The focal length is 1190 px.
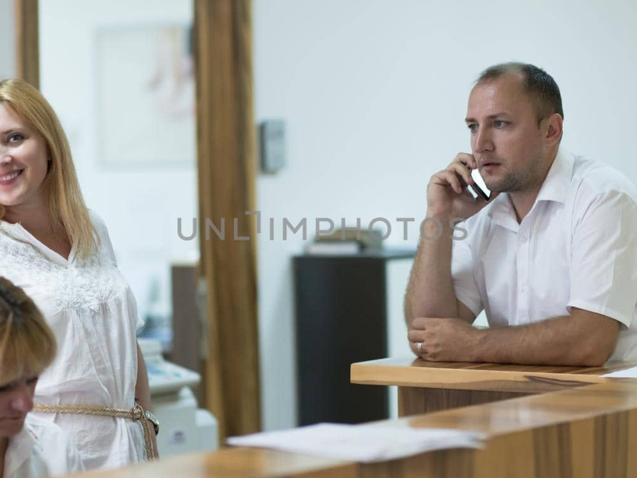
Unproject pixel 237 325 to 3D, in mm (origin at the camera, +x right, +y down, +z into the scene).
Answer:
(-323, 347, 4766)

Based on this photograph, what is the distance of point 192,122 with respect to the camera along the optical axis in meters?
7.48

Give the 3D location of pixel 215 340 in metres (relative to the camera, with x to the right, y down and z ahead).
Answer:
(-0.41, 0.40, 4.72)

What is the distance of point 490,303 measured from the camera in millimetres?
2892

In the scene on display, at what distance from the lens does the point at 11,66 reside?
4.12m

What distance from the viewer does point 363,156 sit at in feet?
16.7

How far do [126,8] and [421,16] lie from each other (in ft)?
9.20

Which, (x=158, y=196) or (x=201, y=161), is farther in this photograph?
(x=158, y=196)

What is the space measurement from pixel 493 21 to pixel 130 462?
380 centimetres

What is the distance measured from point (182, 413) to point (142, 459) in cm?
157

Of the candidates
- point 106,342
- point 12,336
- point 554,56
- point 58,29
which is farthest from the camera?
point 58,29

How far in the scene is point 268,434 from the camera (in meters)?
1.47

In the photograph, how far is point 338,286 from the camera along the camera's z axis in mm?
4733

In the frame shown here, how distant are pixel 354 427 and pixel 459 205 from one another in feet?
4.76

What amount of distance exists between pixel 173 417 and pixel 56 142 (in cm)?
161

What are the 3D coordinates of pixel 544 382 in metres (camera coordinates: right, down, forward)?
(0.44, 0.28, 2.30)

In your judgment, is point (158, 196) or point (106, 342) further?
point (158, 196)

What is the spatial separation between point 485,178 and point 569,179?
0.20 metres

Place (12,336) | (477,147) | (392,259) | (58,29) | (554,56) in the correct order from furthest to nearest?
(58,29) > (554,56) > (392,259) > (477,147) > (12,336)

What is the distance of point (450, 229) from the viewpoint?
2.86 meters

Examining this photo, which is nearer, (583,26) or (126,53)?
(583,26)

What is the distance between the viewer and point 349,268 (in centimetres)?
467

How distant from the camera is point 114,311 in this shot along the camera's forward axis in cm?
231
